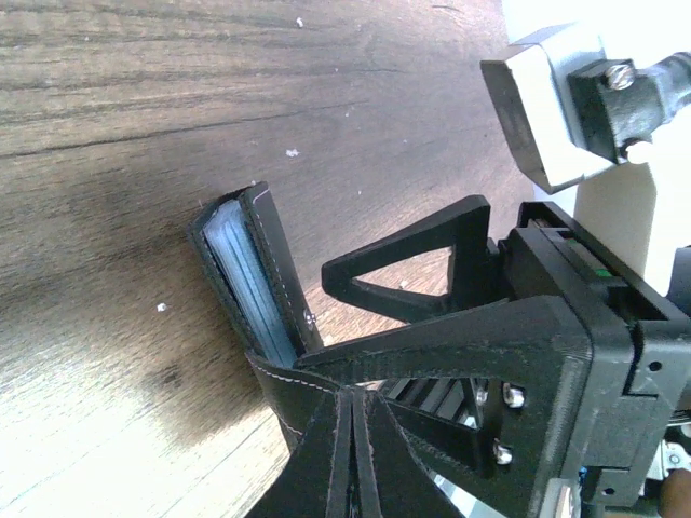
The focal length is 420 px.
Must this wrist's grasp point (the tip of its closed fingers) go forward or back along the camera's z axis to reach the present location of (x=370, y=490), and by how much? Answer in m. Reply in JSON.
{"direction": "back", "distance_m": 0.040}

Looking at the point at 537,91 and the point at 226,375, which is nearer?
the point at 537,91

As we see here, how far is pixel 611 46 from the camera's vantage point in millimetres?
100

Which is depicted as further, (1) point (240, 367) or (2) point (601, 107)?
(1) point (240, 367)

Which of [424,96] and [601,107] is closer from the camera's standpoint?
[601,107]

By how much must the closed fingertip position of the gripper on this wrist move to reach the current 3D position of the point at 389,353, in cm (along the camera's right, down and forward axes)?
(1.0, -1.0, 2.1)

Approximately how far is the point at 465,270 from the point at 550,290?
0.07 m

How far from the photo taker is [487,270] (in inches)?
7.24

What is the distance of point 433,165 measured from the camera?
0.36m

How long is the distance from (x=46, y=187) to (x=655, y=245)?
187 millimetres

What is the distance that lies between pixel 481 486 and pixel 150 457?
11.8 cm

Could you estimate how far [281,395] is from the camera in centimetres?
14.1

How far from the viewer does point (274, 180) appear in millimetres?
215

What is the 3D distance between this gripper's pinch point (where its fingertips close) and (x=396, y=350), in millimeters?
26

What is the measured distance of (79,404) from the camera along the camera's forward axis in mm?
139

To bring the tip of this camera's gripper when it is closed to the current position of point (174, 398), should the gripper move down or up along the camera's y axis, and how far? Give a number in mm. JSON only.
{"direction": "down", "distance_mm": 19}

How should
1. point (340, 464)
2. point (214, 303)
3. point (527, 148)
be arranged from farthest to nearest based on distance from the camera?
point (214, 303), point (527, 148), point (340, 464)

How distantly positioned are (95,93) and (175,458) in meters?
0.14

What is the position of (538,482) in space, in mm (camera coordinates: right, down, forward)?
(51, 59, 112)

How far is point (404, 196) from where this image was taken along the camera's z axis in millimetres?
319

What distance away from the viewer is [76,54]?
0.14 metres

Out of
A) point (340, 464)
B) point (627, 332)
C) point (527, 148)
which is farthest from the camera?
point (527, 148)

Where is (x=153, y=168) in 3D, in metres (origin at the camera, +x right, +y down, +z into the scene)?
(-0.077, -0.037, 0.165)

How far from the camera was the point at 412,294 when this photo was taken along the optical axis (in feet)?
0.65

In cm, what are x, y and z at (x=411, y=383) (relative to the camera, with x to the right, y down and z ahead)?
(4.6, 8.9, 31.3)

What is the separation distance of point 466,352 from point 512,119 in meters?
0.07

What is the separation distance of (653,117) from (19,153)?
0.18 m
